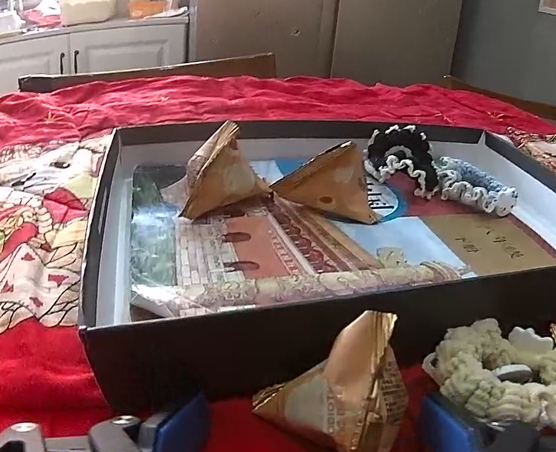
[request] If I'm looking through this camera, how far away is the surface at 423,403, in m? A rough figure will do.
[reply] The camera is 0.13 m from the surface at 423,403.
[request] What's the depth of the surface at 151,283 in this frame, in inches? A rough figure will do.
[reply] Its depth is about 8 in.
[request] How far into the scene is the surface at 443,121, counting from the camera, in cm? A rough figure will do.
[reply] 53 cm, roughly.
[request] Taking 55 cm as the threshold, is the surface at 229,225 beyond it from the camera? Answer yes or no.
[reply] no
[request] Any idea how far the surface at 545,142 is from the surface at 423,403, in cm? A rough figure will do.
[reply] Estimated: 53 cm.
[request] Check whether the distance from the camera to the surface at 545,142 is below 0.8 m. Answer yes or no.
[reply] yes
